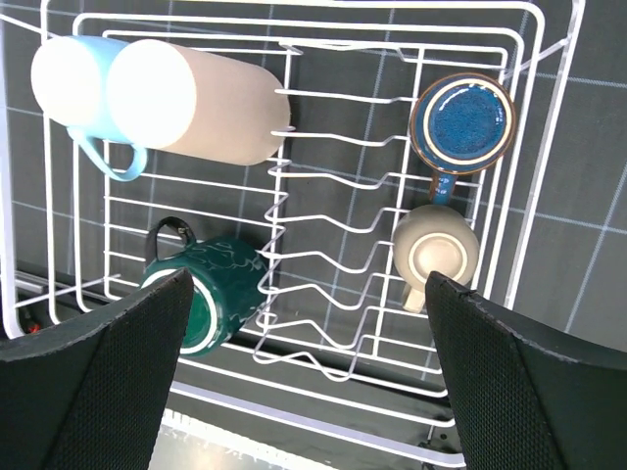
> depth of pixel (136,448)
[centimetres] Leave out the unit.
10.5
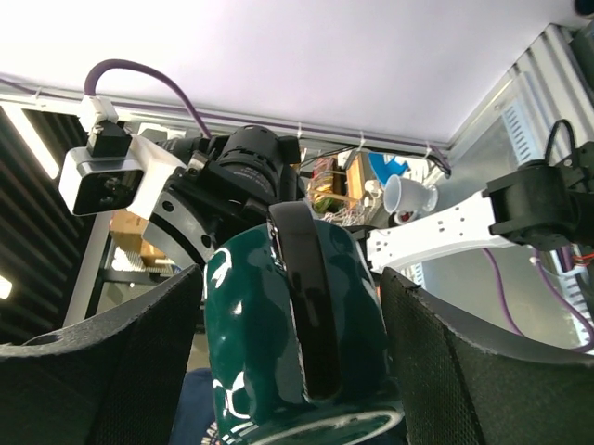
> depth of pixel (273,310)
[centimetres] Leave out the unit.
13.7
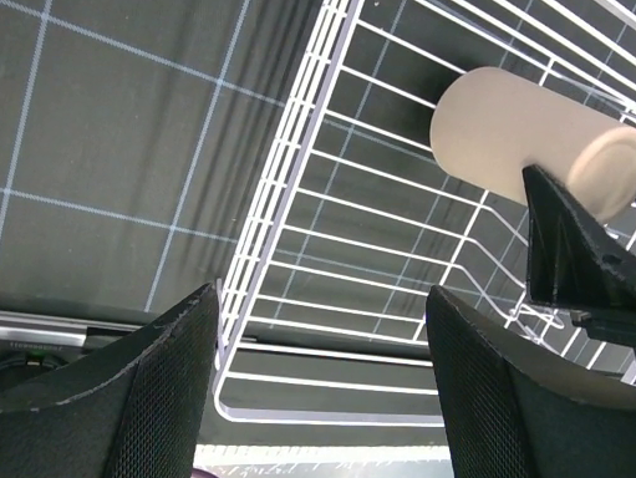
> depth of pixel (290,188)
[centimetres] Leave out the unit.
24.8
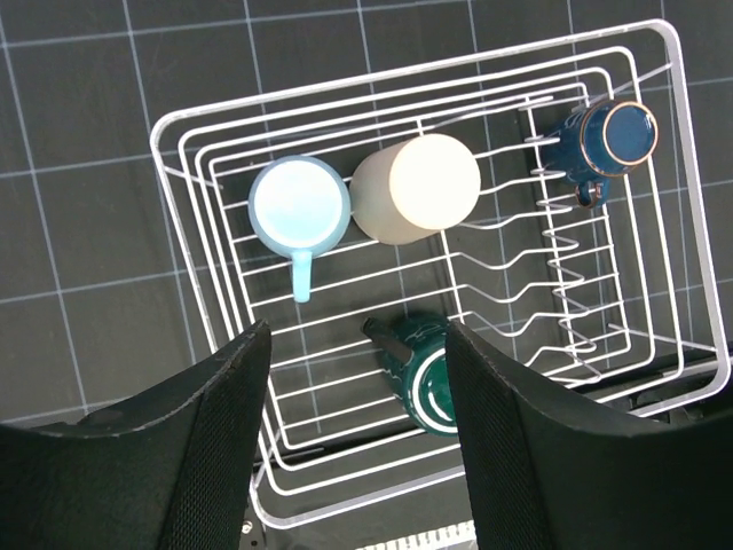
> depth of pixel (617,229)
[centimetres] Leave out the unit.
47.2
